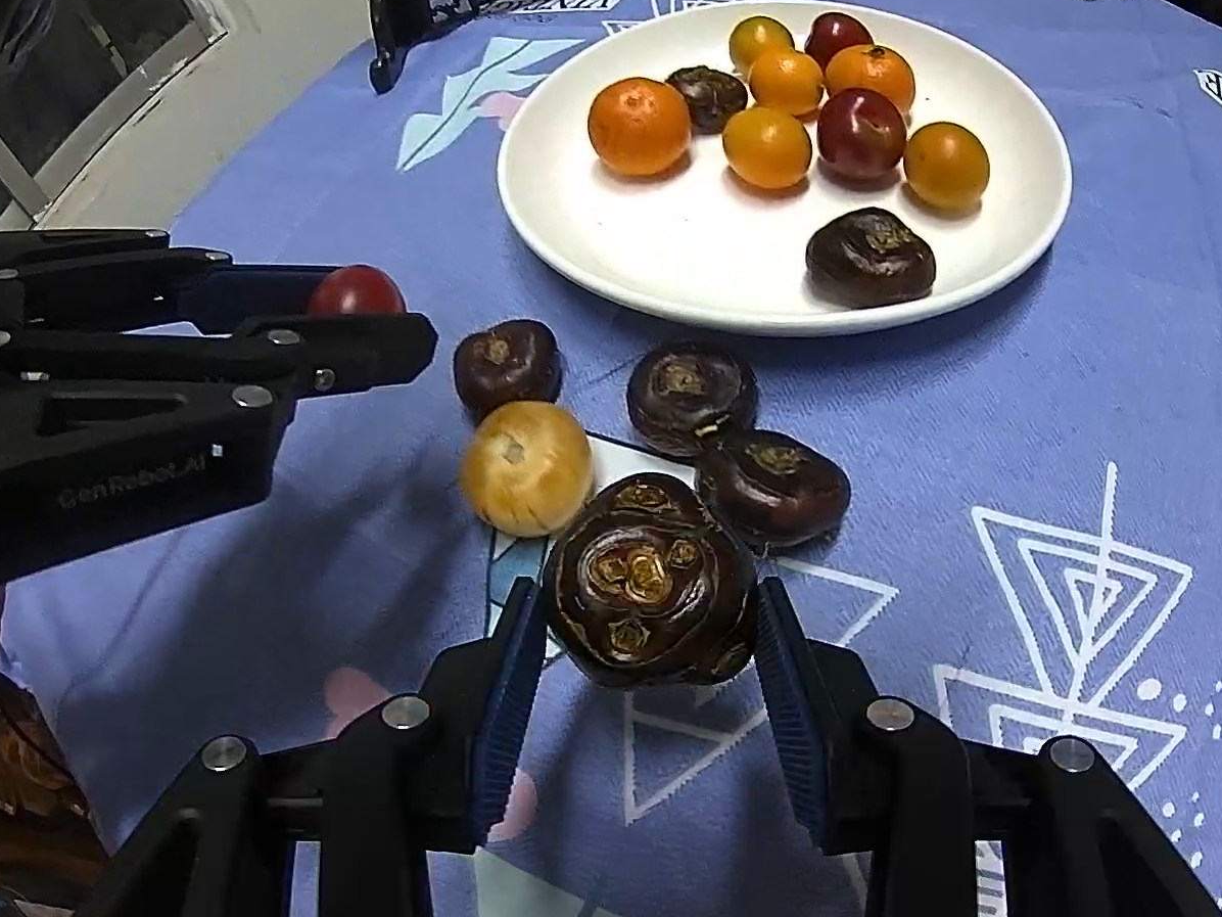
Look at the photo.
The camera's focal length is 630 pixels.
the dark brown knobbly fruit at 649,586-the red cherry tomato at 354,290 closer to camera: The dark brown knobbly fruit
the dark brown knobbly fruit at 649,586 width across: 40 mm
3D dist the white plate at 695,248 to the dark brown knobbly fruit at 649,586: 170 mm
